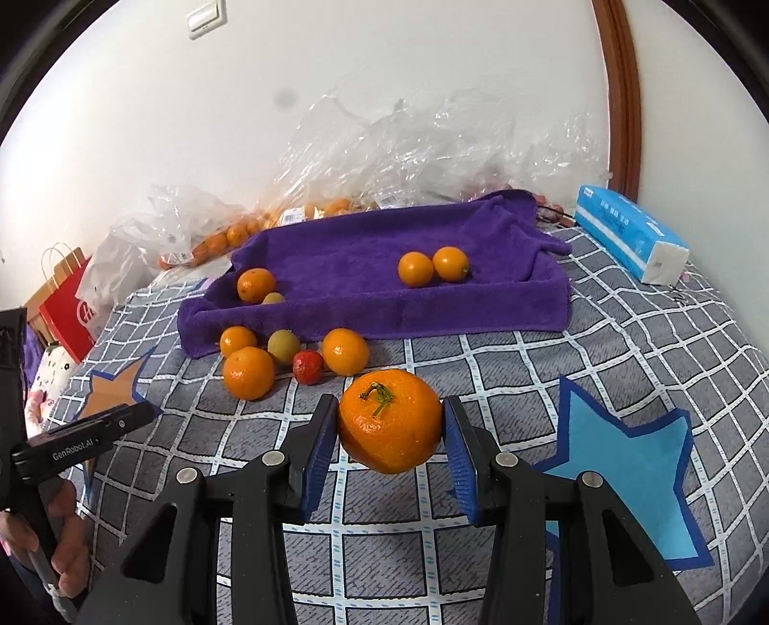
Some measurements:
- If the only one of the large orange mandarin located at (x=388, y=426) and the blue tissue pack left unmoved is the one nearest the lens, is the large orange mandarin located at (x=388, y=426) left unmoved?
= yes
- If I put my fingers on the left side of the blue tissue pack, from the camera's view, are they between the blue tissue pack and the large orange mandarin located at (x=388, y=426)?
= yes
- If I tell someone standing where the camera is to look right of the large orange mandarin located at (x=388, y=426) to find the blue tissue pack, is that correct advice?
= yes
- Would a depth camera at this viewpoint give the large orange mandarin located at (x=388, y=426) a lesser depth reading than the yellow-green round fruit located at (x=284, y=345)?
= yes
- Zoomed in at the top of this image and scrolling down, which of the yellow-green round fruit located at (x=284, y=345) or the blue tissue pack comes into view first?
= the blue tissue pack
